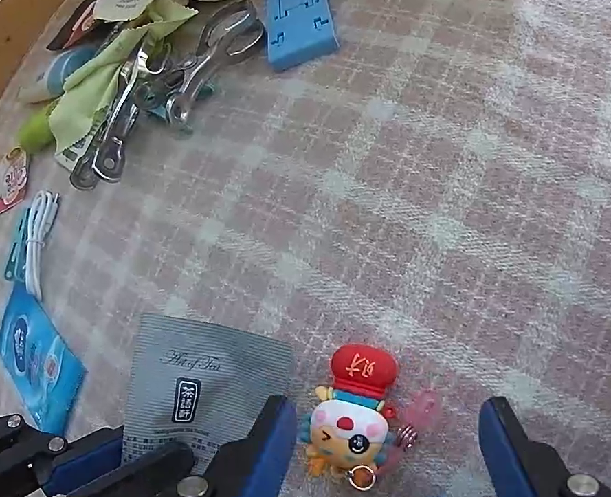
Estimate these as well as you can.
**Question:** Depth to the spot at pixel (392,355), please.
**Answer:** 0.145 m

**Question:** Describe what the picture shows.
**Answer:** A gripper is held over a plaid cloth with a winking cartoon keychain and a grey packet near it, and metal clips, a white cable and other small items towards the left and top.

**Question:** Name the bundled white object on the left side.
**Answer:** a coiled cable

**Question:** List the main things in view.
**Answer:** cartoon keychain, grey tea packet, blue packet, metal clips, white cable, blue plastic item, green cloth, gripper fingers, plaid cloth

